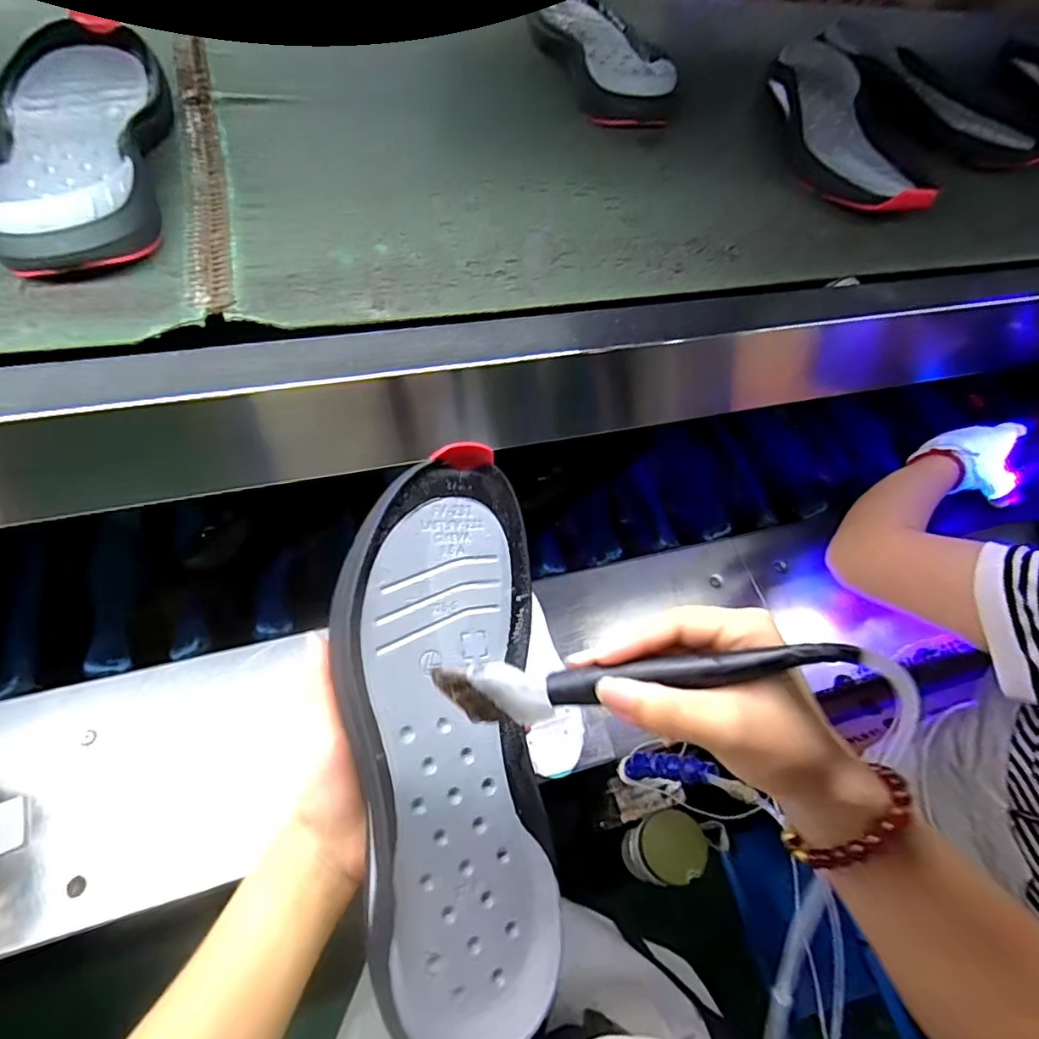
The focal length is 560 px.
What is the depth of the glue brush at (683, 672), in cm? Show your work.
Edges: (436, 686), (859, 664)
Real span parallel to the image plane ≈ 18.4 cm
Span in pixels = sqrt((859 - 436)^2 + (686 - 664)^2) = 424 px
Depth = focal length * real span / span in pixels = 560 * 18.4 / 424 = 24.3 cm
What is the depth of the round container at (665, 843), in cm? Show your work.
Edges: (621, 848), (709, 848)
Real span parallel to the image plane ≈ 10.5 cm
Span in pixels = 709 - 621 = 88 px
Depth = focal length * real span / span in pixels = 560 * 10.5 / 88 = 66.8 cm
